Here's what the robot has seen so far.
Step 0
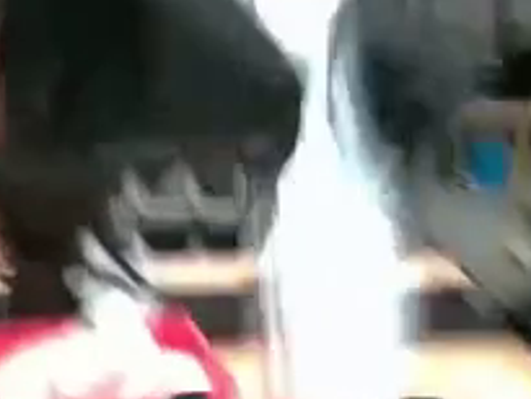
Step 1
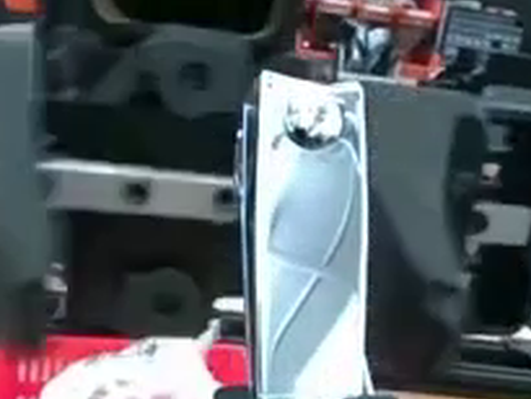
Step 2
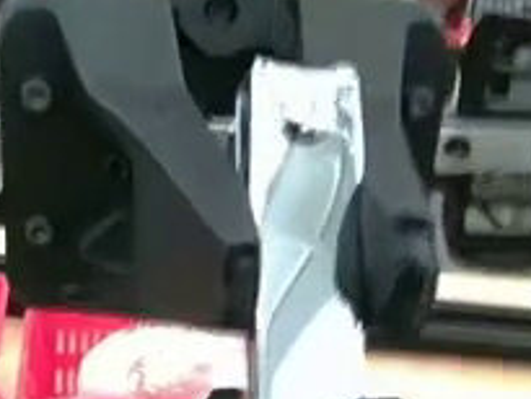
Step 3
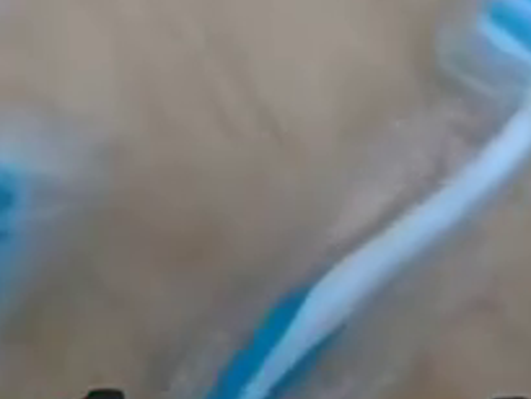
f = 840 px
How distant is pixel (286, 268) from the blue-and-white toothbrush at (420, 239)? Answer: around 0.020 m
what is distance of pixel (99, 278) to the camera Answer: around 0.123 m
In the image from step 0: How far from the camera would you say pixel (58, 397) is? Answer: around 0.385 m
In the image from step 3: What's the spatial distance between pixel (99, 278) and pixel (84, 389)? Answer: around 0.017 m
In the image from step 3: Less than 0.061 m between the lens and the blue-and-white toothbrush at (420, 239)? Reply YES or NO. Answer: NO
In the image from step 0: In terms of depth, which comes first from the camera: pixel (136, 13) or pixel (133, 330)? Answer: pixel (136, 13)
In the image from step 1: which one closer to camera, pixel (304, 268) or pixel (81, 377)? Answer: pixel (304, 268)
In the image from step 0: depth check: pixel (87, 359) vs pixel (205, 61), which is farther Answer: pixel (87, 359)
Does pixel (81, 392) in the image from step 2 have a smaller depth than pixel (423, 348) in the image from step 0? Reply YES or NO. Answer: YES
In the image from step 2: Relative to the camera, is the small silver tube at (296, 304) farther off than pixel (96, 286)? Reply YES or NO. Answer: NO
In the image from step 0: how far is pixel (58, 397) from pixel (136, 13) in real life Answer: around 0.282 m
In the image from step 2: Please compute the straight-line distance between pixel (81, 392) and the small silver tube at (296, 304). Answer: around 0.308 m
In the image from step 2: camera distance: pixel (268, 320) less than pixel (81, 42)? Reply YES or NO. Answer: YES
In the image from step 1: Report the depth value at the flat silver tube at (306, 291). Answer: around 0.109 m
